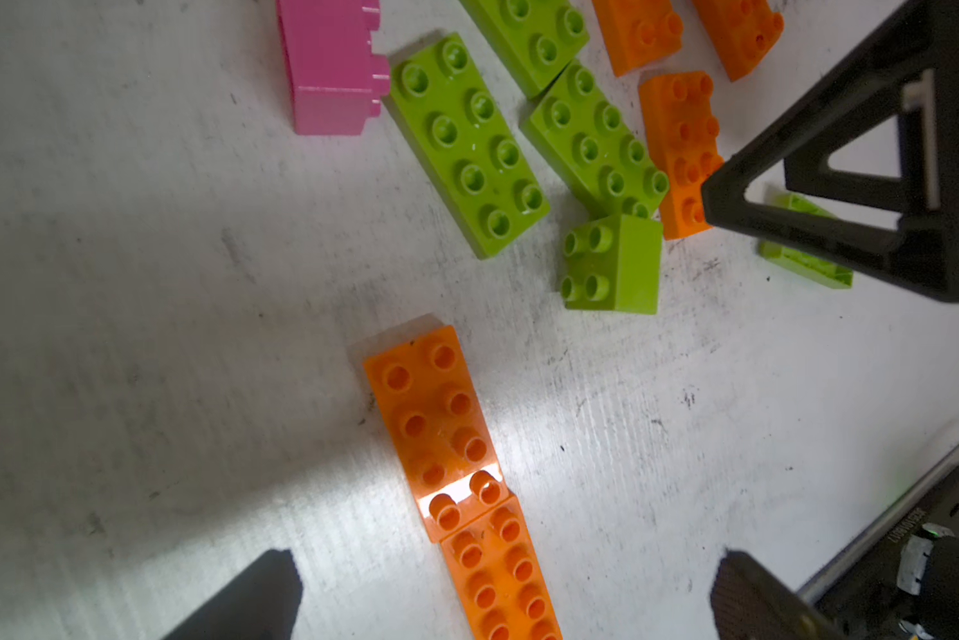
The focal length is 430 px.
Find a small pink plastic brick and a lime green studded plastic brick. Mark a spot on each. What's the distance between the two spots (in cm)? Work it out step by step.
Small pink plastic brick: at (329, 45), depth ≈ 10.6 cm
Lime green studded plastic brick: at (468, 145), depth ≈ 14.4 cm
Difference across the image ≈ 3.2 cm
Depth difference = 14.4 - 10.6 = 3.8 cm
Straight-line distance = √(difference across the image² + depth difference²) = √(3.2² + 3.8²) = 5.0 cm
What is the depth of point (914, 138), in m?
0.121
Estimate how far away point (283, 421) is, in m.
0.132
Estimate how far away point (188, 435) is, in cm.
12.3
